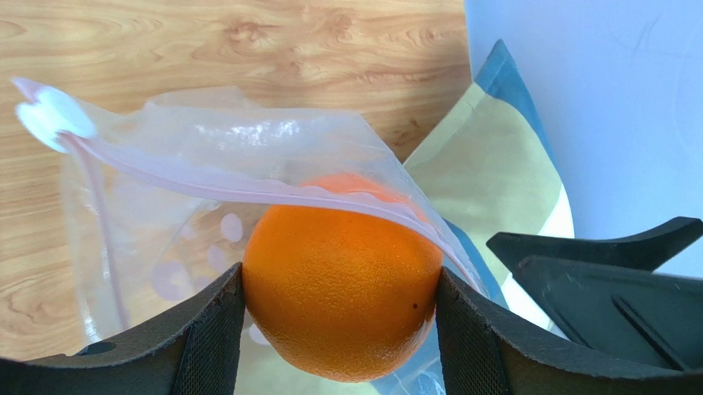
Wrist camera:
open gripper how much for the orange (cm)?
I'd say 6.5 cm.
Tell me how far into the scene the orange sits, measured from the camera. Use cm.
The camera is 11.9 cm from the orange.
